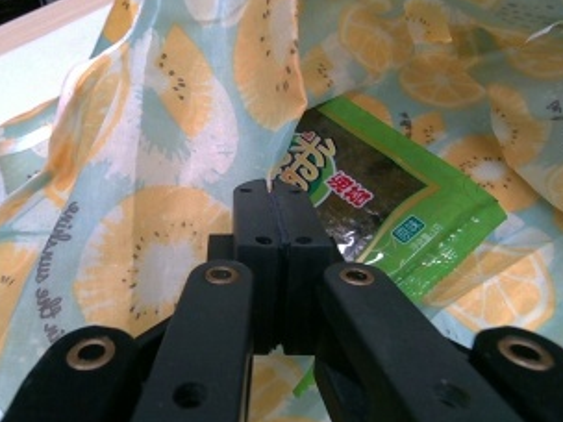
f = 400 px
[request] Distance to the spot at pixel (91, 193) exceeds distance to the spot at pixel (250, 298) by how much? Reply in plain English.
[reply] Approximately 2.1 centimeters.
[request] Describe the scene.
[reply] A black gripper reaches in from the bottom of the view, over a crumpled light blue cloth printed with orange and yellow fruit slices. Partly behind its fingers lies a shiny green packet with a dark middle and Chinese lettering. A pale surface shows in the top left corner.
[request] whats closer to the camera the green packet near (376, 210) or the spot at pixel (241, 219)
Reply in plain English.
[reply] Pretty sure it's the spot at pixel (241, 219).
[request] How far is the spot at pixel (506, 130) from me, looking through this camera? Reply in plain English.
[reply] It's about 18.2 centimeters away.
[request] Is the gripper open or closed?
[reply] The gripper is closed, with its two fingers pressed together.
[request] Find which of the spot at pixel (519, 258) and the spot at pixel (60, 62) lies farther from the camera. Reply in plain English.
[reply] The spot at pixel (60, 62) is the more distant one.
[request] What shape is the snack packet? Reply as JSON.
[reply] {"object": "snack packet", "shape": "rectangular"}
